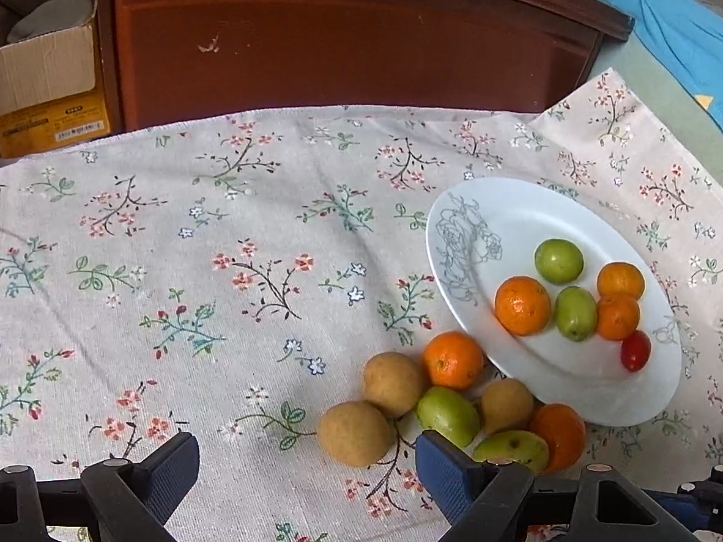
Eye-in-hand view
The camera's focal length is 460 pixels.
(1) Is the width of the brown fruit at pixel (x=356, y=435) above 1.4 cm? (Y/N)
Solution: Y.
(2) Depth estimate for the green fruit at pixel (x=557, y=256), please.
Solution: About 25.9 cm from the camera.
(3) For the white plate at pixel (x=485, y=226) and the brown fruit at pixel (x=356, y=435), which is farther from the camera?
Solution: The white plate is the farther one.
